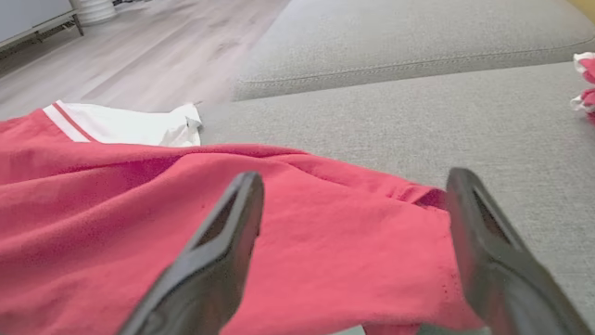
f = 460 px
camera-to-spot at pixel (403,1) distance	75.3 centimetres
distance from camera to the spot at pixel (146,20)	305.0 centimetres
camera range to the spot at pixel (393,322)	17.6 centimetres
